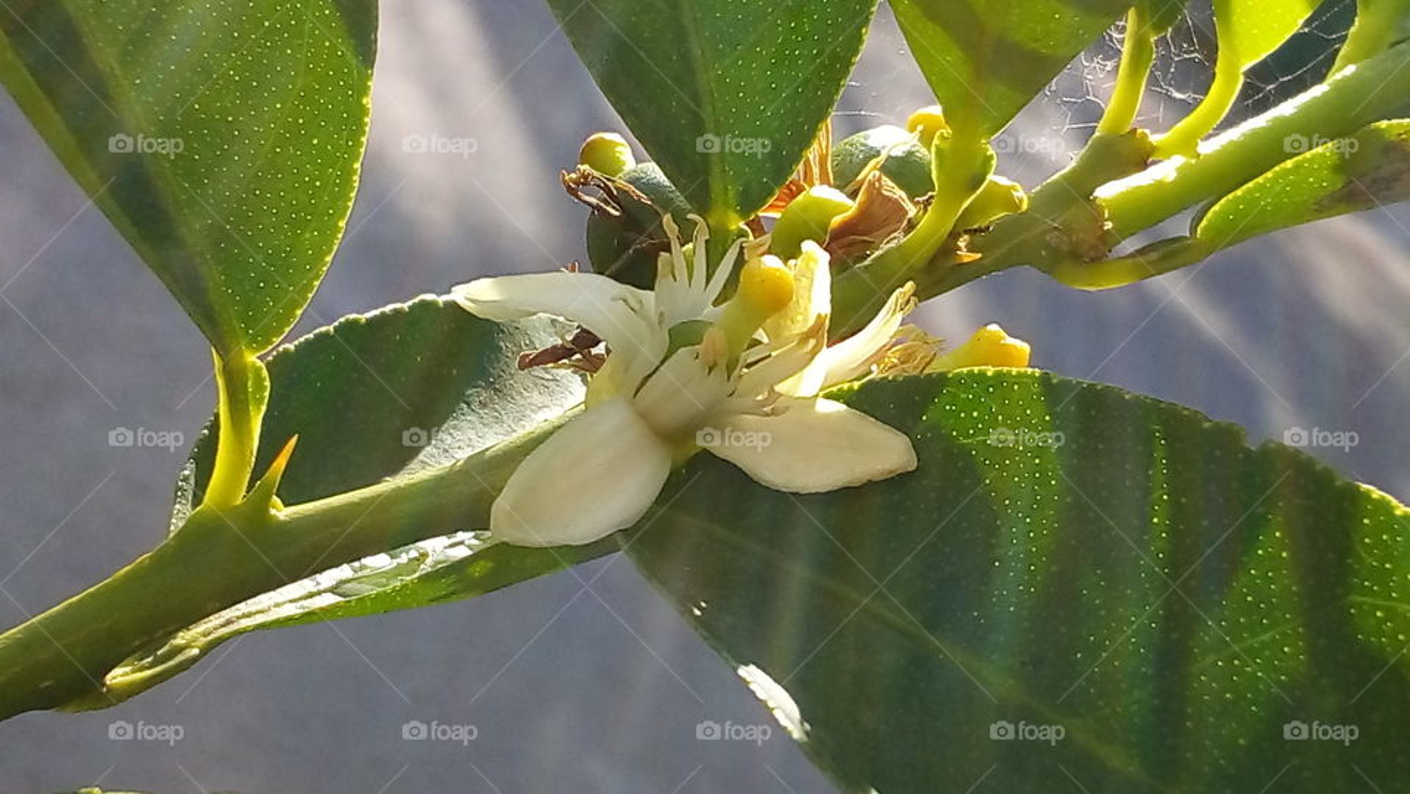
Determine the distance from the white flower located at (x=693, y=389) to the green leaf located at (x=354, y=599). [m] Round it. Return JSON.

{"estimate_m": 0.03}

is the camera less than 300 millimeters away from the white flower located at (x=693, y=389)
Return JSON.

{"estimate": true}

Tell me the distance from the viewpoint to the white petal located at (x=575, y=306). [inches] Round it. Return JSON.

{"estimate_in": 6}

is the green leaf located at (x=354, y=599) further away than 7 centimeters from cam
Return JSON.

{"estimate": true}

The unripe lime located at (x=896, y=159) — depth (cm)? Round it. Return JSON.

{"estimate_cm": 17}

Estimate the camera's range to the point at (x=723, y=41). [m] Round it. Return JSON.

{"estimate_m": 0.16}

